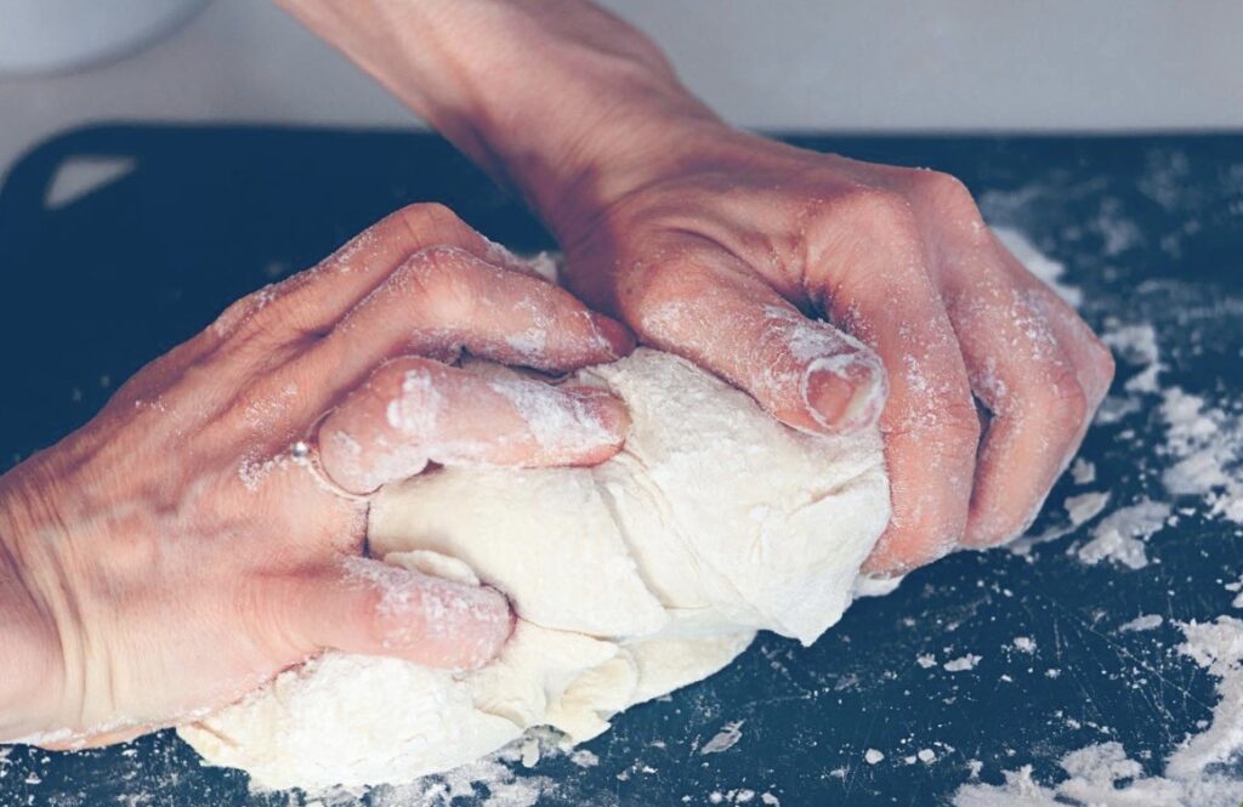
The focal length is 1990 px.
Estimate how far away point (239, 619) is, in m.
0.53
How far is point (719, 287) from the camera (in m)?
0.54
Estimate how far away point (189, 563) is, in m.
0.53
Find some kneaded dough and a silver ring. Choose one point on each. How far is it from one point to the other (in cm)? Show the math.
Kneaded dough: pixel (582, 583), depth: about 52.8 cm
Silver ring: pixel (313, 464), depth: about 52.5 cm
Difference across the image: about 7.7 cm
Depth difference = 52.8 - 52.5 = 0.3 cm
Total distance = sqrt(difference across the image^2 + depth difference^2) = sqrt(7.7^2 + 0.3^2) = 7.7 cm
